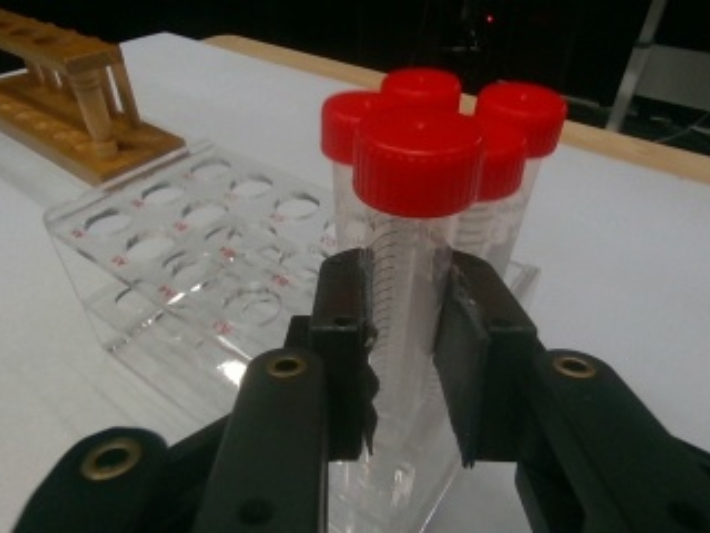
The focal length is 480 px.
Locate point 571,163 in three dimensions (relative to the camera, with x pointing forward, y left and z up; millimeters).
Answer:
(353, -159, 76)

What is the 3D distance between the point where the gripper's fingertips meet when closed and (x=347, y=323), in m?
0.037

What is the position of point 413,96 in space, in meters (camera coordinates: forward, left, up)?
(0.109, -0.013, 0.038)

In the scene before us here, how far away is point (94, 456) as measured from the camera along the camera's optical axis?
56 mm

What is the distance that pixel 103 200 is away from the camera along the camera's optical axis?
0.180m

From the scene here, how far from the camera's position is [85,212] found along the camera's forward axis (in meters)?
0.175

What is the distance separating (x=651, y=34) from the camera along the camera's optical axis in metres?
1.351

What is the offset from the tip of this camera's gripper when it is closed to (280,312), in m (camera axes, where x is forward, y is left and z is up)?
(0.027, 0.030, -0.007)

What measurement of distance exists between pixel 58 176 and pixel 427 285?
0.345 m

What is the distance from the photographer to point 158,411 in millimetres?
193

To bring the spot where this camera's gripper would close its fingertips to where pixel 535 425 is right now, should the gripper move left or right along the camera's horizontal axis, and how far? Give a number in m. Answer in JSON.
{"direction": "right", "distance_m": 0.018}

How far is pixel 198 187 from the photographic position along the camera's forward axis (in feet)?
0.624

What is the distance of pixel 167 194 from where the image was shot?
187 mm

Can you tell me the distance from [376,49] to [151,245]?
61.83 inches

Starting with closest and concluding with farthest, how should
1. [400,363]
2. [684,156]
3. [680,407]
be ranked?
[400,363] → [680,407] → [684,156]

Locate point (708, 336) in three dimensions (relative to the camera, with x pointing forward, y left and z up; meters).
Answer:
(0.224, -0.166, -0.033)

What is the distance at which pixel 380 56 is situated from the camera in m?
1.569

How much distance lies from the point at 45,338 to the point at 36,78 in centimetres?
32.7

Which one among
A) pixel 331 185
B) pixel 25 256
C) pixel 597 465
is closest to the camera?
pixel 597 465

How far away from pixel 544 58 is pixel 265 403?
185.0cm

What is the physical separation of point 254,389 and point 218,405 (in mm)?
141

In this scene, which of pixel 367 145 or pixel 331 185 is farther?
pixel 331 185

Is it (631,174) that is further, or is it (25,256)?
(631,174)

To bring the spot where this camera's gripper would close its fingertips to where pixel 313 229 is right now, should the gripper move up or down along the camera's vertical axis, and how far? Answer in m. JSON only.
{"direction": "up", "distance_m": 0.019}

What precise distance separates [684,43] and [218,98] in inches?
67.81

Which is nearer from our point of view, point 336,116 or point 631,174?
point 336,116

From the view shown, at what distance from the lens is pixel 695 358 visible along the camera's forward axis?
21.4 cm
